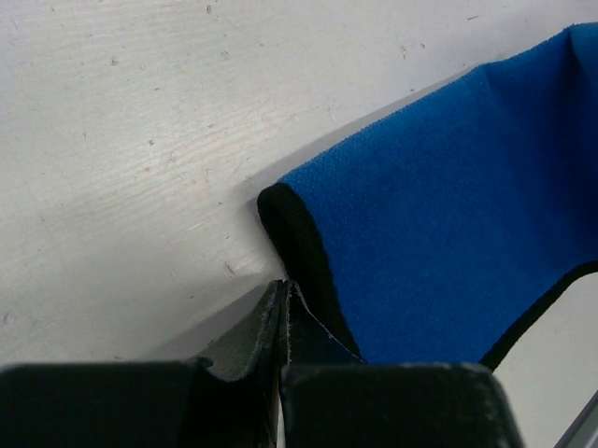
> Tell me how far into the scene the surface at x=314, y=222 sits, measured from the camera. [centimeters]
around 15.3 centimeters
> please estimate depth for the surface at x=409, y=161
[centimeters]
around 17.6 centimeters
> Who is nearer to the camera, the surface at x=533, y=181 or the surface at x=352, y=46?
the surface at x=352, y=46
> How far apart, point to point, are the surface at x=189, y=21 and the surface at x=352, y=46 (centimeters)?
around 7.7 centimeters
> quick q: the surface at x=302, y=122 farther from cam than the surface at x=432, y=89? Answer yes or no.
no
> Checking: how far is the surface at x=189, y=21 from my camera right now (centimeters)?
around 14.3 centimeters
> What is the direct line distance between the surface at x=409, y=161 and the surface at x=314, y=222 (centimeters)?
around 6.0 centimeters
